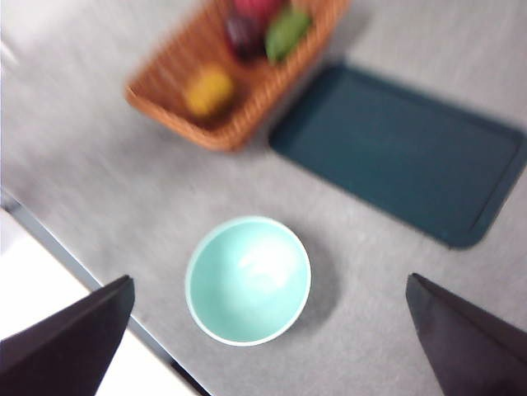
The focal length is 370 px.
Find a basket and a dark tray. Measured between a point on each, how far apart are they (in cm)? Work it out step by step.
Basket: at (154, 91), depth ≈ 51.1 cm
Dark tray: at (440, 165), depth ≈ 41.3 cm
Offset in the image plane ≈ 36.4 cm
Depth offset = 51.1 − 41.3 = 9.8 cm
Straight-line distance = √(offset in the image plane² + depth offset²) = √(36.4² + 9.8²) = 37.7 cm
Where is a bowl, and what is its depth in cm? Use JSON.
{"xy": [248, 282], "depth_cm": 39.5}
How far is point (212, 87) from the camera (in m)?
0.46
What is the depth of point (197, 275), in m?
0.37
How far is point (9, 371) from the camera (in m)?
0.07
